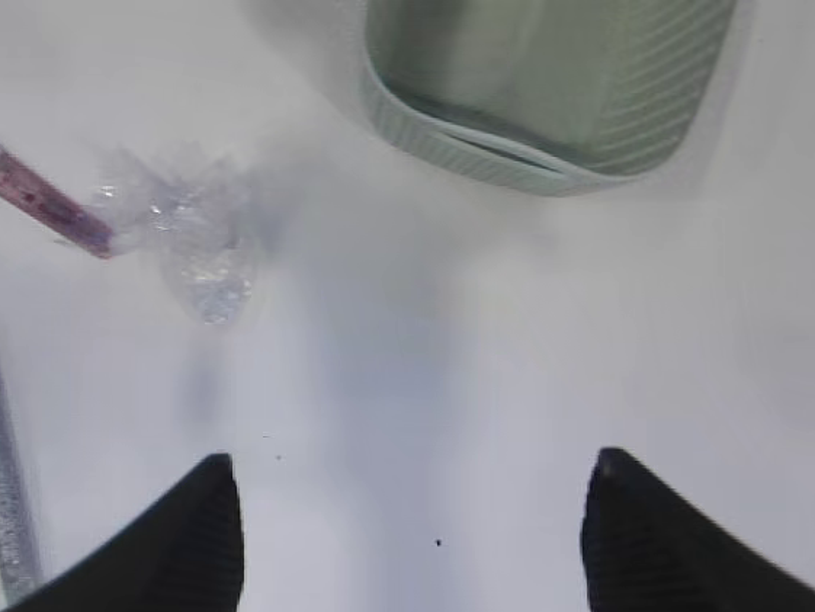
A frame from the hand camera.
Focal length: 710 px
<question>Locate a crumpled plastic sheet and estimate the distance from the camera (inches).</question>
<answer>x=188, y=224, 14 inches</answer>
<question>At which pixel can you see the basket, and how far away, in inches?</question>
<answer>x=545, y=86, 15 inches</answer>
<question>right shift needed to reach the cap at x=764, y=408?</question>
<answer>The camera can't see the cap from here.</answer>
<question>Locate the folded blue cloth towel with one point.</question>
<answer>I don't see any folded blue cloth towel in this image.</answer>
